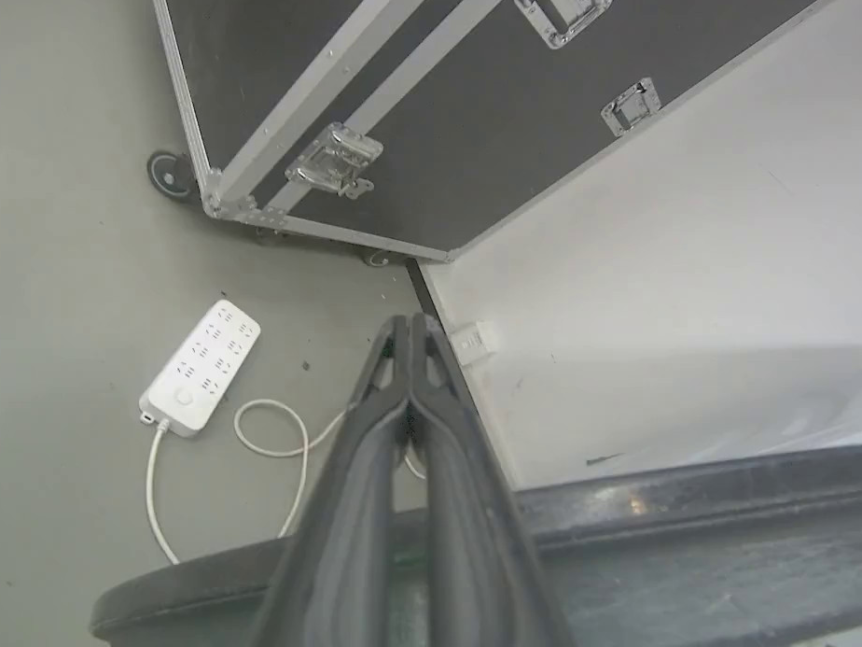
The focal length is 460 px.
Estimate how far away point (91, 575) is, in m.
0.52
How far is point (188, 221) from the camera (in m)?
0.93
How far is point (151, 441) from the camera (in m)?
0.65
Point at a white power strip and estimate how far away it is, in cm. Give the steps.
Location: (180, 400)
Opposite edges: (174, 352), (224, 391)
Span in pixels = sqrt((224 - 174)^2 + (391 - 352)^2) = 63 px
Physical span: about 9.9 cm
Depth = focal length * physical span / span in pixels = 460 * 9.9 / 63 = 72.3 cm
